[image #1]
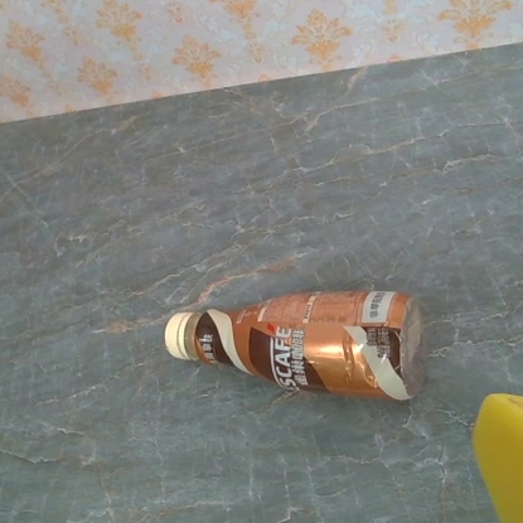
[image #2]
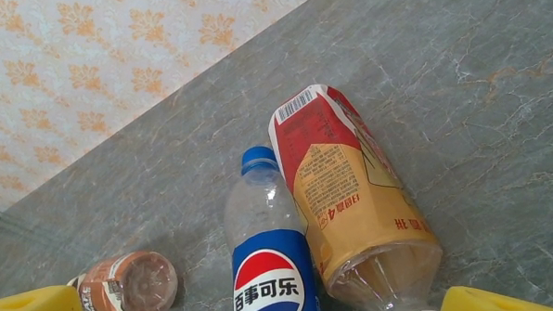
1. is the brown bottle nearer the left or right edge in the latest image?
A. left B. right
A
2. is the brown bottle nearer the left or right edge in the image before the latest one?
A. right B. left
A
